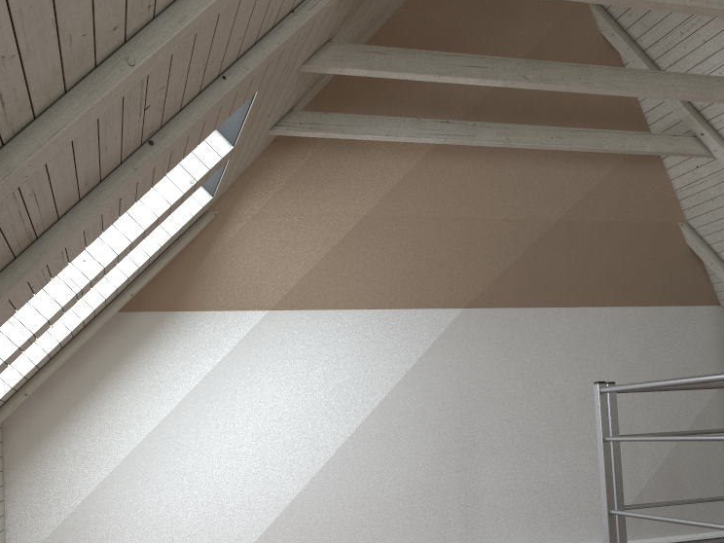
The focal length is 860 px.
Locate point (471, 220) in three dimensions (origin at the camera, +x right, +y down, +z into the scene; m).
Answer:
(0.53, -0.24, 4.18)

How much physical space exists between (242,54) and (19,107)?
895 millimetres

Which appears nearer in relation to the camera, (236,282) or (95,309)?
(95,309)

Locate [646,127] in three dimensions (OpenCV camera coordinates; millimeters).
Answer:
(1374, -686, 4205)

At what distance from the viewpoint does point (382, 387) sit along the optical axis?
4194 mm

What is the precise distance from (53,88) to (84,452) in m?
2.80

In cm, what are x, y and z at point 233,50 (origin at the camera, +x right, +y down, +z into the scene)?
(-28, -48, 196)

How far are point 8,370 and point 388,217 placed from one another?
1.78m

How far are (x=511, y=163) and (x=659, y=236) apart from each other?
1.01m

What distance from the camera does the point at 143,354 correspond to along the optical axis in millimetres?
3908

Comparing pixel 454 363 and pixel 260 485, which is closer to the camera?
pixel 260 485

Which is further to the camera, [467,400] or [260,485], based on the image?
[467,400]

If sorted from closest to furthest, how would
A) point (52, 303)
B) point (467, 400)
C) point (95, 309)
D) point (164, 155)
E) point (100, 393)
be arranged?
point (164, 155) < point (52, 303) < point (95, 309) < point (100, 393) < point (467, 400)

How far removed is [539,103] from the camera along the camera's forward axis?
400cm

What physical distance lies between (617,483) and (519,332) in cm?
158

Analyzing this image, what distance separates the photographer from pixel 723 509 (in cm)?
461

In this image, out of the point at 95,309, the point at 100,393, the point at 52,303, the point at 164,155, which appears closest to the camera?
the point at 164,155

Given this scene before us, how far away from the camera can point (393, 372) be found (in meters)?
4.23

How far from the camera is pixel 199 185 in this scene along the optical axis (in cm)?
310

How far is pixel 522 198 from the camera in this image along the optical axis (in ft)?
13.8

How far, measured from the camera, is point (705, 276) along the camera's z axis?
15.5 feet

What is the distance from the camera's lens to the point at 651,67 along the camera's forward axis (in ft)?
12.7

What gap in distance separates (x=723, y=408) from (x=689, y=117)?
1.76 meters
